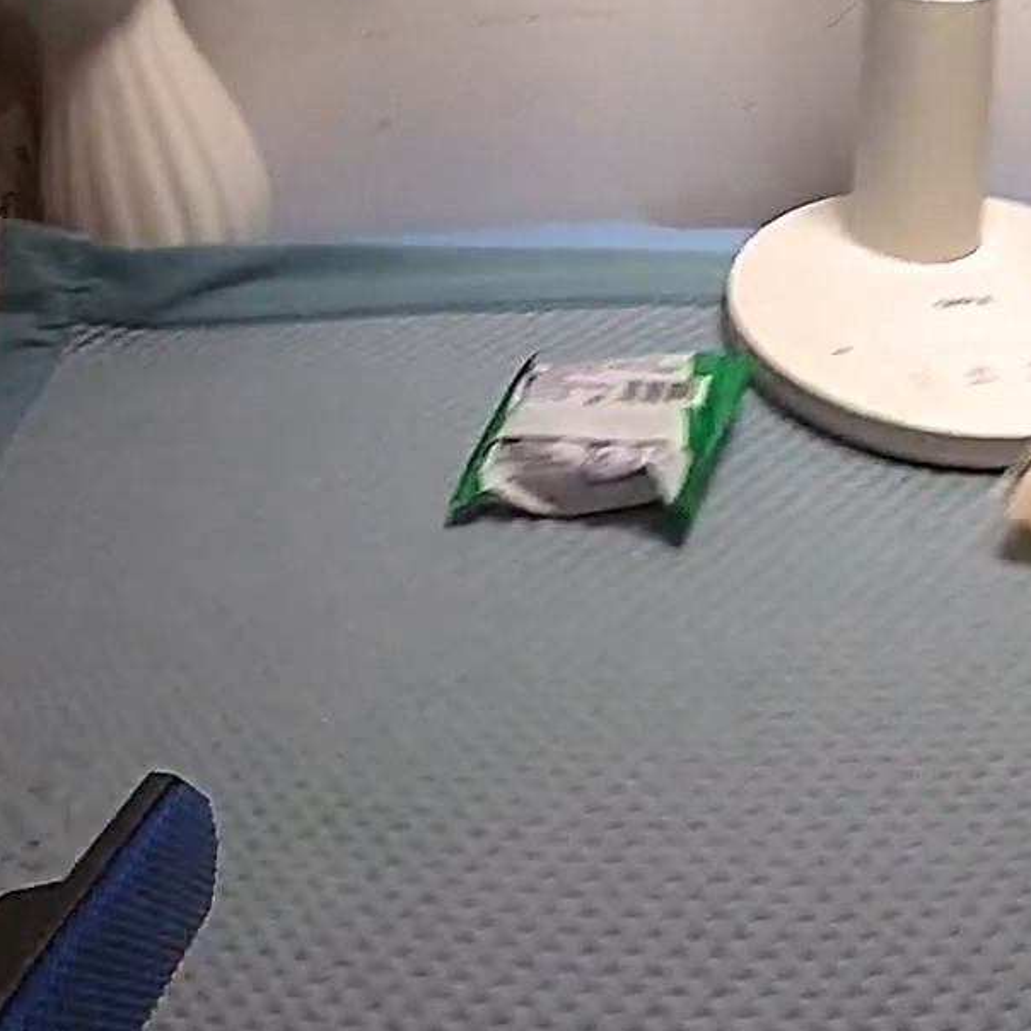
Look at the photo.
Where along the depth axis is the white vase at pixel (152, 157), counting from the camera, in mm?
340 mm or so.
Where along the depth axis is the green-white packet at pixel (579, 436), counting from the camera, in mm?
287 mm or so.
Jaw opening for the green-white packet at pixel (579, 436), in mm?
67 mm, roughly.
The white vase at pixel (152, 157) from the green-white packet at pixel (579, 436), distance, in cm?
I'd say 19.7 cm.
